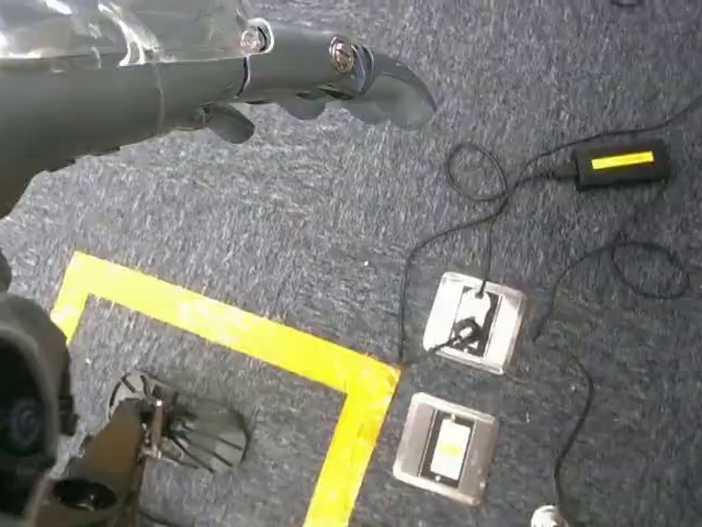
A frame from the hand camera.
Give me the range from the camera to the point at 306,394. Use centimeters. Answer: 66.4
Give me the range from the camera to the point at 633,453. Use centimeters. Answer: 58.5
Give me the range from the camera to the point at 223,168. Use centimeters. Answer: 75.2
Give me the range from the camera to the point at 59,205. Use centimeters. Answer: 79.8
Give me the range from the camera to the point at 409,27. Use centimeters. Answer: 73.6
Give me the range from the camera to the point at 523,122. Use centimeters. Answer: 67.9
